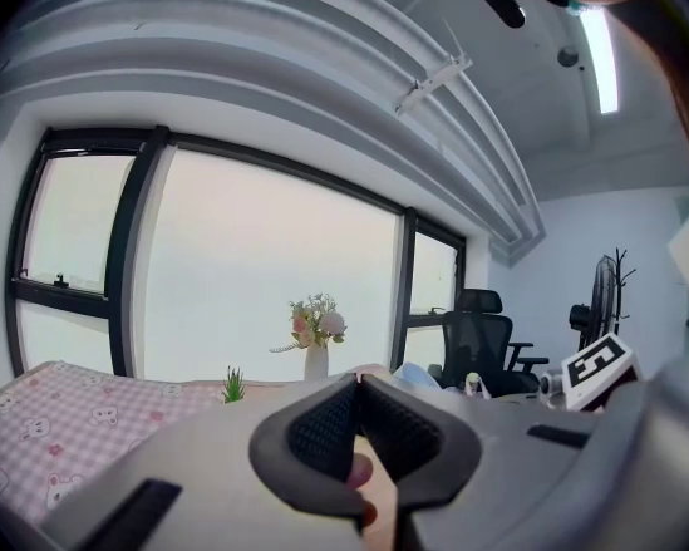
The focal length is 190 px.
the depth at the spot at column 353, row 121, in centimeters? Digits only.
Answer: 84
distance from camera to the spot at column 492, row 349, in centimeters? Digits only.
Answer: 107
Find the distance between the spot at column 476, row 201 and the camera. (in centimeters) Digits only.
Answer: 142
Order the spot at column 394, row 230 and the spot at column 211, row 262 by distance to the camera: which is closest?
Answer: spot at column 211, row 262
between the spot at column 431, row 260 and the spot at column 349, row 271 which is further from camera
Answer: spot at column 431, row 260
